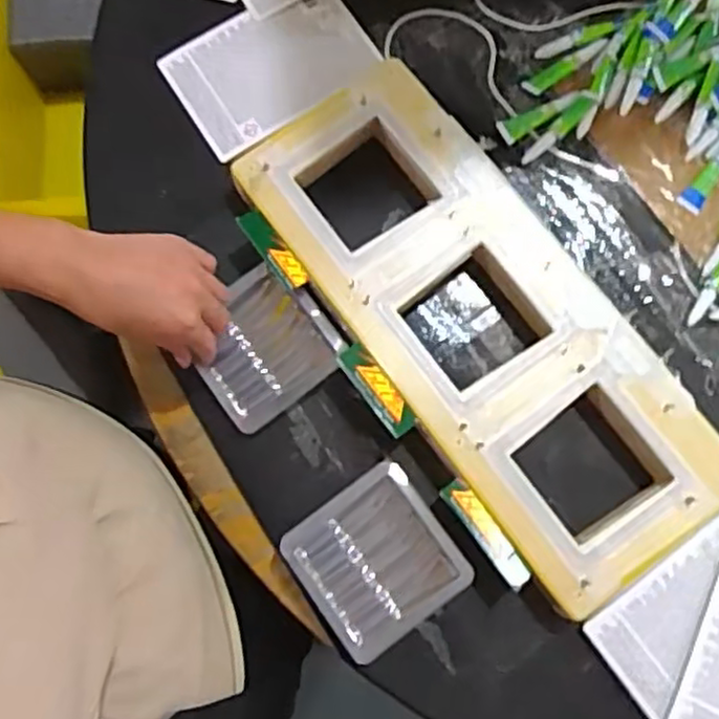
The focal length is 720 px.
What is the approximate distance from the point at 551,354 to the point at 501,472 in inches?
3.75

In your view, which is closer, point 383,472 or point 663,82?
point 383,472

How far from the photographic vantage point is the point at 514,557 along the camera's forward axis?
0.520 m

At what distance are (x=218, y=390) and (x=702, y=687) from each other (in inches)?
16.06

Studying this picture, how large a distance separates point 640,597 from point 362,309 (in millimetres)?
293

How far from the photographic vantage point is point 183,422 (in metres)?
0.577

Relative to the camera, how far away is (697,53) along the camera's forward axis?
2.019 ft

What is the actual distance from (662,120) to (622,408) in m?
0.256

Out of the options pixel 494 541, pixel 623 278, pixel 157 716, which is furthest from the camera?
pixel 623 278

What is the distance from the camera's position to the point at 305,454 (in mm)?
561

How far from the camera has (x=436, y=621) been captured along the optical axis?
0.539 meters

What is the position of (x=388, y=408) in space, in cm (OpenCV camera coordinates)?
(2.1, 3.6, 53.5)

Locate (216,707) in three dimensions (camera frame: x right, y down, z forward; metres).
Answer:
(-0.091, 0.220, 0.455)

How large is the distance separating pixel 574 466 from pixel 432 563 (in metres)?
0.135

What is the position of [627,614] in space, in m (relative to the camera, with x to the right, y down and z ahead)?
(0.193, 0.184, 0.533)

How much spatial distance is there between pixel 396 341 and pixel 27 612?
1.065ft

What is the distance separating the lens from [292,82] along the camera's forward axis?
62.0 centimetres

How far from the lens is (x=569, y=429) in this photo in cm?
56.6

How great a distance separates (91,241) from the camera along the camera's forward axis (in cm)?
46.7

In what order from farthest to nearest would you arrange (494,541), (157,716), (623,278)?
1. (623,278)
2. (494,541)
3. (157,716)

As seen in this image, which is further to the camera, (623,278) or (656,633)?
(623,278)

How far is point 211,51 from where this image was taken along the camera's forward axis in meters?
0.631

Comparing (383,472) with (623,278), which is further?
(623,278)
